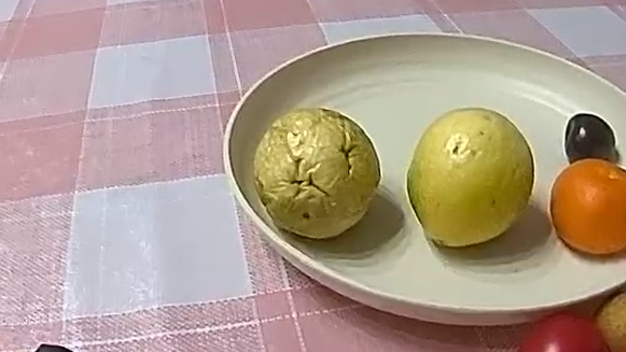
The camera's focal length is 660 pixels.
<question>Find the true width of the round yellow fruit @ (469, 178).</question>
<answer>About 1.9 in.</answer>
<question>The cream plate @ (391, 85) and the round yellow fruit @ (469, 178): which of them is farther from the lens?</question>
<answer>The cream plate.</answer>
